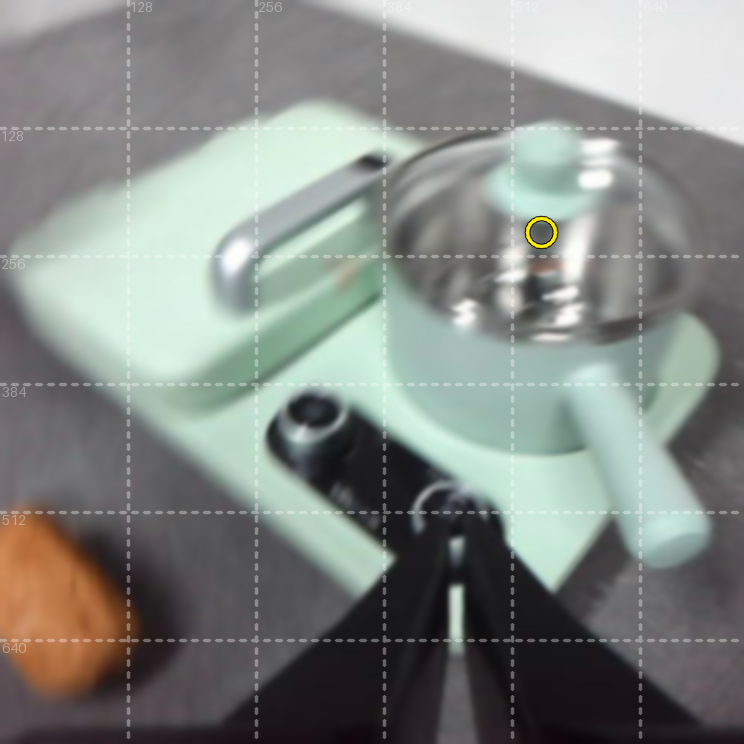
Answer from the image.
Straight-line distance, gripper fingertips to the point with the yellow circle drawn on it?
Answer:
0.262 metres
